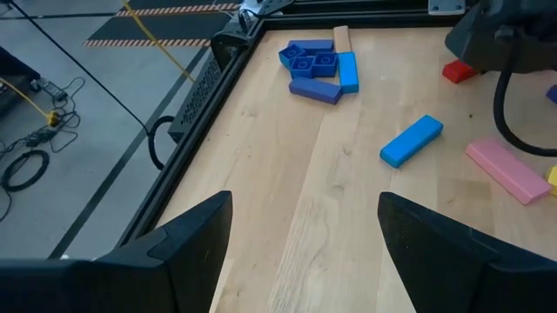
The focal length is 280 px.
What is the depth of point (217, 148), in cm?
38.6
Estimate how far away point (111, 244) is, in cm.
132.5
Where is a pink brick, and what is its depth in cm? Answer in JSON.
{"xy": [526, 186], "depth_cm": 26.1}
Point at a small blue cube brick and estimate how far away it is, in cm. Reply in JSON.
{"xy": [325, 63], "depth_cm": 41.7}
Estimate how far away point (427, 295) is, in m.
0.078
